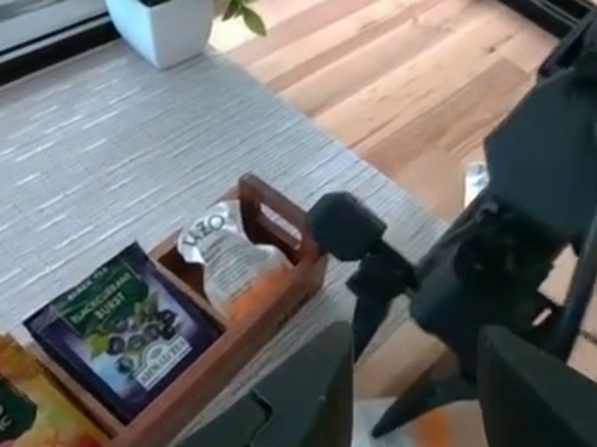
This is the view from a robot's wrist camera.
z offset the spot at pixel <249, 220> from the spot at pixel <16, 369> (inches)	4.2
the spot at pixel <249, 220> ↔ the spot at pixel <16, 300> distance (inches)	6.1
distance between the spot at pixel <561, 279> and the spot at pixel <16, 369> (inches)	14.7
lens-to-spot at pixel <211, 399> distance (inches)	13.5
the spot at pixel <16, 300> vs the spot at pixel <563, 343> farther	spot at pixel <16, 300>
